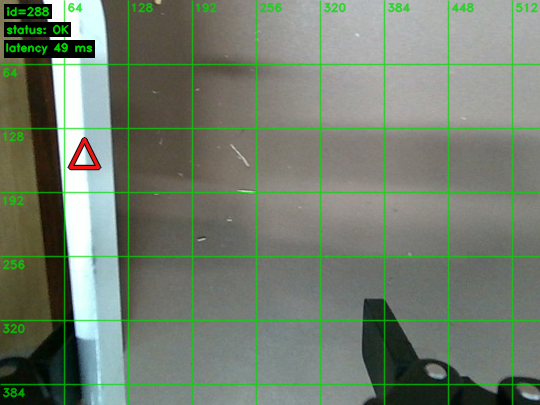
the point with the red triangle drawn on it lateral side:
left
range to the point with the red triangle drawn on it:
0.11 meters
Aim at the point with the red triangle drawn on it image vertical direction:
up
